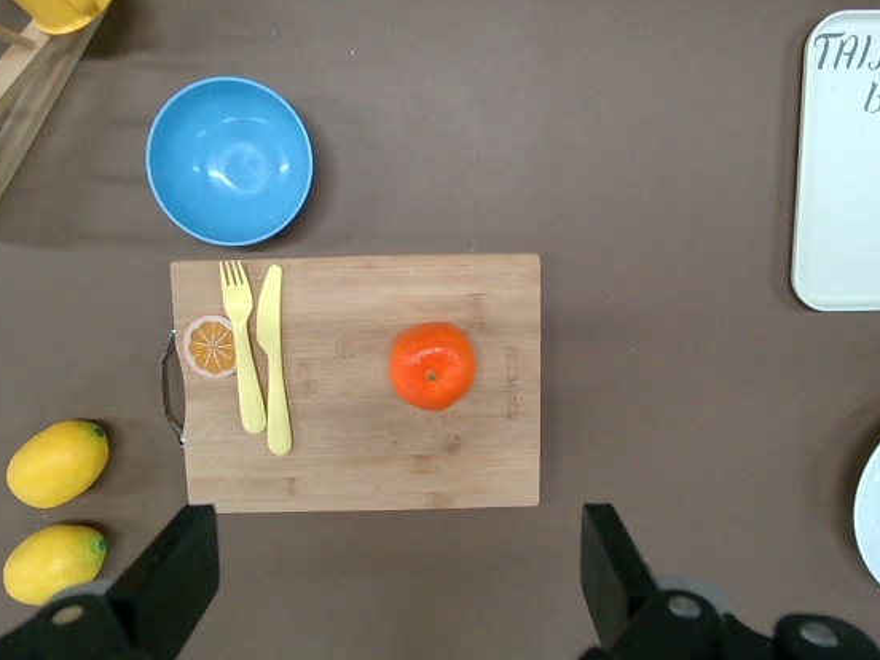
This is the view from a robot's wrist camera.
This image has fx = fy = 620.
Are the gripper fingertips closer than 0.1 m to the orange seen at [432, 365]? nope
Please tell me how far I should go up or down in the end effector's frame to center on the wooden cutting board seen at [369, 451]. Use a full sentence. The gripper's vertical error to the wooden cutting board seen at [369, 451], expressed in its own frame, is 12.8 cm down.
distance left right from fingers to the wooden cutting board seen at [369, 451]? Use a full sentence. The arm's lateral step to align the jaws with the wooden cutting board seen at [369, 451] is 5.6 cm left.
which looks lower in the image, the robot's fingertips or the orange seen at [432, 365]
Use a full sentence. The robot's fingertips are lower in the image.
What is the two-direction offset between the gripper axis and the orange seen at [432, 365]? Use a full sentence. The alignment correction needed for the orange seen at [432, 365] in the gripper frame is 0.4 cm right and 3.3 cm down.
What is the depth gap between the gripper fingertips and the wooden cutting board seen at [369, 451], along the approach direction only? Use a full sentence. The forward distance from the fingertips along the gripper's pointing direction to the wooden cutting board seen at [369, 451] is 39.6 cm.
